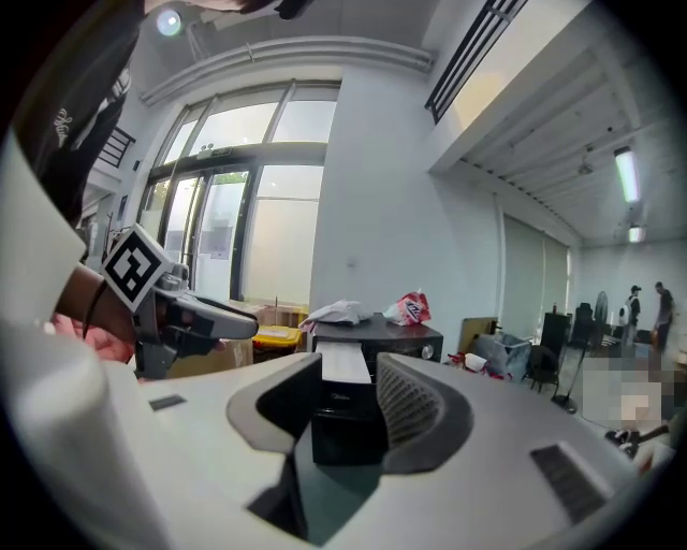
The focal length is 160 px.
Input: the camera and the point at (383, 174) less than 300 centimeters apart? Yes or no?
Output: Yes.
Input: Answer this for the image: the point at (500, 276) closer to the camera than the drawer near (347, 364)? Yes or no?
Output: No.
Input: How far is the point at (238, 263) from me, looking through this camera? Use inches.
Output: Close to 67.6 inches.
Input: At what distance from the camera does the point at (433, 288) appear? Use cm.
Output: 159.6 centimeters from the camera.
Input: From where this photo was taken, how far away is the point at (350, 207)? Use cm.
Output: Around 153.3 centimeters.
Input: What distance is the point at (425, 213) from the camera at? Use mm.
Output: 1614 millimeters or so.
